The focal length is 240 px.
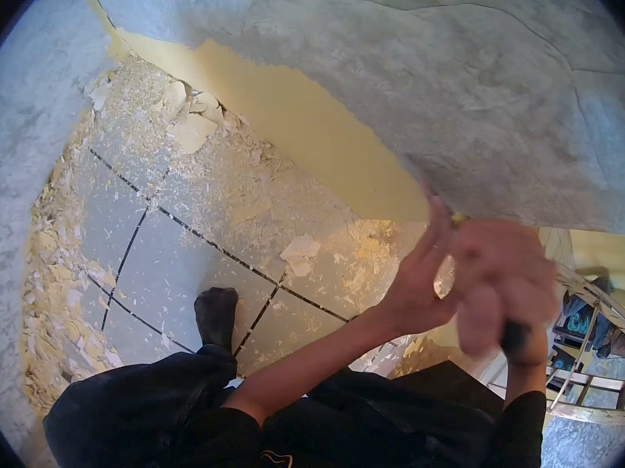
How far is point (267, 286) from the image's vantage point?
0.535m

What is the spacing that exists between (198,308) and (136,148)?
408 mm

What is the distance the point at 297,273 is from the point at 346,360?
298 millimetres

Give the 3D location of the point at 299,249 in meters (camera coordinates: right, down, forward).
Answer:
(-0.030, 0.036, 0.545)

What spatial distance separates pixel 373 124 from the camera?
22.2cm

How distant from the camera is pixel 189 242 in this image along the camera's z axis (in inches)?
18.97

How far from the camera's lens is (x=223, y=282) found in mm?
512

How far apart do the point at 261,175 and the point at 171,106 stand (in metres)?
0.285

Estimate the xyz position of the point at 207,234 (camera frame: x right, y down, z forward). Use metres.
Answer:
(-0.231, 0.001, 0.493)

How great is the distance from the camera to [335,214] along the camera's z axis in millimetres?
555

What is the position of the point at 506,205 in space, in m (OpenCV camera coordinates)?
(0.188, -0.029, 0.177)

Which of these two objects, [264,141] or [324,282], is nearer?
[264,141]

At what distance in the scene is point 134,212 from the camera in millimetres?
445

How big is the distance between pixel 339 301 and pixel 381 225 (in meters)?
0.219

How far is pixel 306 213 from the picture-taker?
21.43 inches

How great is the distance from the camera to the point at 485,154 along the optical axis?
0.149 meters

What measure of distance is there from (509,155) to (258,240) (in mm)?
482

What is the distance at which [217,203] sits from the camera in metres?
0.493

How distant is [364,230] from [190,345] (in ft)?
1.703
